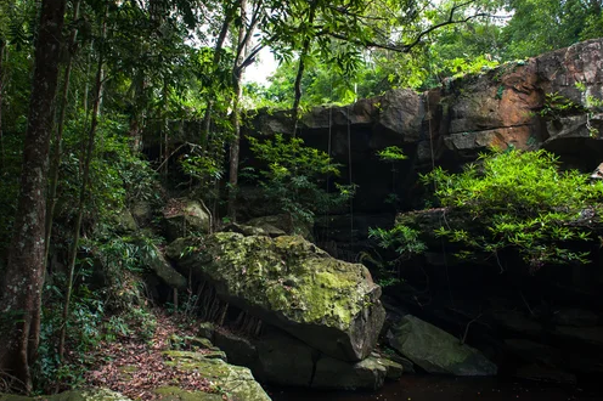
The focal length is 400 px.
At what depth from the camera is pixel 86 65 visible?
15.9 ft

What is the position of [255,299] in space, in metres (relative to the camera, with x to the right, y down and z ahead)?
(-0.79, 1.75, 7.02)

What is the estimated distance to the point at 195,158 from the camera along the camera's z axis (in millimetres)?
8802

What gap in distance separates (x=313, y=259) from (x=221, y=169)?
3571mm

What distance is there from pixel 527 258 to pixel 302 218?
5.32m

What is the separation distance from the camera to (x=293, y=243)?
26.2 ft

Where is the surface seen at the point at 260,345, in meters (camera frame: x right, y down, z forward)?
(-0.71, 2.57, 7.00)

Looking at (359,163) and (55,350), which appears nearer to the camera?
(55,350)

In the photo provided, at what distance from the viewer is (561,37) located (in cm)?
1303

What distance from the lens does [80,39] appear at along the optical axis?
4.69 m

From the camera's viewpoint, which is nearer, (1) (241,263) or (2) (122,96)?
(2) (122,96)

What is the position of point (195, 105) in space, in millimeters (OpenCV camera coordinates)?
(-2633, -2368, 10229)

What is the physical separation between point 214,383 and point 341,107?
790cm

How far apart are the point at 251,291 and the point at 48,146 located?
403cm

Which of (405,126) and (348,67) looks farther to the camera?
(405,126)

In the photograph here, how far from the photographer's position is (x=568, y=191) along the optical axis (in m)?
6.75

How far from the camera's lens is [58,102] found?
5597mm

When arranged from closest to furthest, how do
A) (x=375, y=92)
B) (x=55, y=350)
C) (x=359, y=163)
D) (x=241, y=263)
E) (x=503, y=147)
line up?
(x=55, y=350) < (x=241, y=263) < (x=503, y=147) < (x=359, y=163) < (x=375, y=92)

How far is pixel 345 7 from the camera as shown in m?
4.65

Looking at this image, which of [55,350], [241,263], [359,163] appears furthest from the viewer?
[359,163]

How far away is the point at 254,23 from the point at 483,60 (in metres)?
5.79

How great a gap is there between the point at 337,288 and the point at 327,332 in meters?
0.87

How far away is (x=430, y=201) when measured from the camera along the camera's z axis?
10127 mm
